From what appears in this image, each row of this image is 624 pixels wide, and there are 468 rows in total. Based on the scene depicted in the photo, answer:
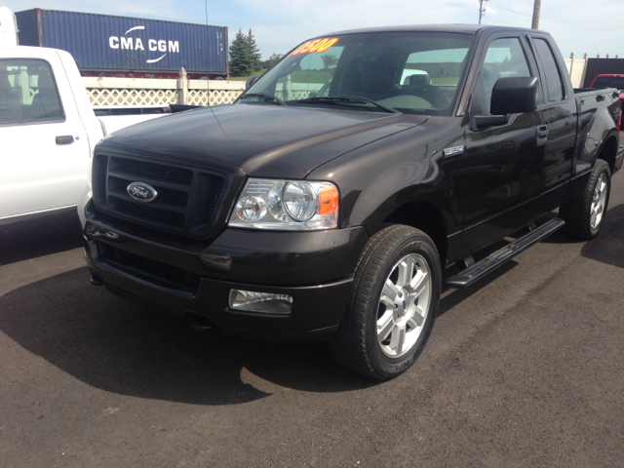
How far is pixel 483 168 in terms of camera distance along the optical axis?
11.3ft

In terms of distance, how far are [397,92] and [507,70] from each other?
3.24 feet

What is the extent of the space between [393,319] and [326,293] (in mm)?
586

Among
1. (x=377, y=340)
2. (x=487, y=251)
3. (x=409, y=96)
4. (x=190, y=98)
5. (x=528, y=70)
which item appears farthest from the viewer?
(x=190, y=98)

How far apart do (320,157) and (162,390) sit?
4.70 ft

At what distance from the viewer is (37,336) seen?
345cm

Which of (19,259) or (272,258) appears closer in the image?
(272,258)

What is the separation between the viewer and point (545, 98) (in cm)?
434

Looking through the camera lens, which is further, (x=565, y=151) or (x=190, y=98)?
(x=190, y=98)

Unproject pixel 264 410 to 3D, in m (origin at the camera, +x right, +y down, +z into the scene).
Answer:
(-0.23, 0.86, 2.73)

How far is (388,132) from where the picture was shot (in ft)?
9.86

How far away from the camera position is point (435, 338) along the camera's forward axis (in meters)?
3.53

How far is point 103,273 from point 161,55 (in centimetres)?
2731

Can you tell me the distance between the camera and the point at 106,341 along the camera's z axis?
339 cm

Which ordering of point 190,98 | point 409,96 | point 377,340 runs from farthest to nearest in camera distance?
point 190,98 > point 409,96 > point 377,340

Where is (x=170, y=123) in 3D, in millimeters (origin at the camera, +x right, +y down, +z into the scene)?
(-837, -653, 3324)

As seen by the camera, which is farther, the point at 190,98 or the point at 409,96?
the point at 190,98

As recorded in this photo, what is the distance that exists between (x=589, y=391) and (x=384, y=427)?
3.79 ft

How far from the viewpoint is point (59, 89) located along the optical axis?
505 centimetres

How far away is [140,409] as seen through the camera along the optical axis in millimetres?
2713

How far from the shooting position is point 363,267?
2654mm

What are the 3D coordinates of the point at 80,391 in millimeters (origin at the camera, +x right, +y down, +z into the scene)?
(-1175, 799, 2857)

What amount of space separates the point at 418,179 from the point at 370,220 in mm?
438
